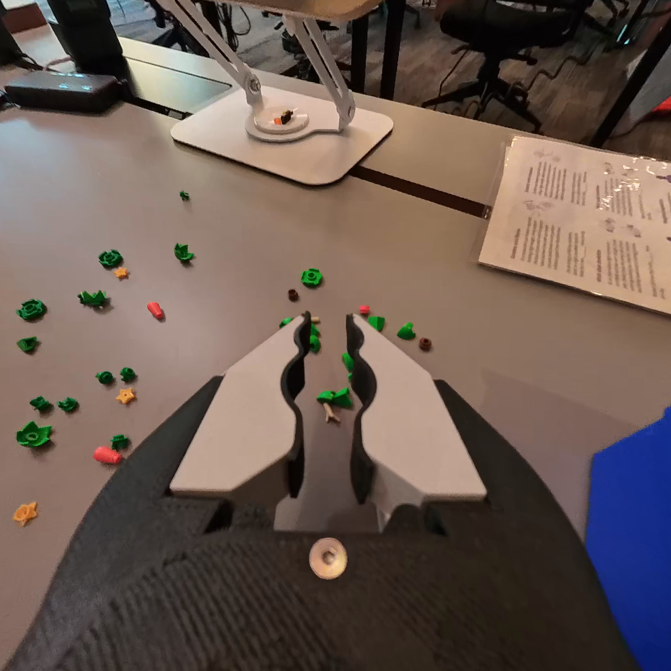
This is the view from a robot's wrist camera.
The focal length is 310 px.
Let me know the depth of the spot at [77, 386]. Give it in cm. Tell me briefly.
Answer:
About 18.6 cm.
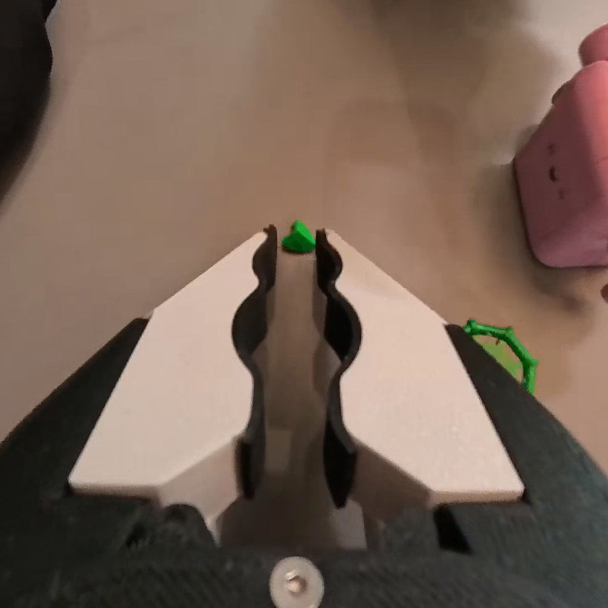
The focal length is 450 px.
Let me know the depth of the spot at [225, 302]. Give it in cm. Tell me briefly.
Answer:
About 9.9 cm.
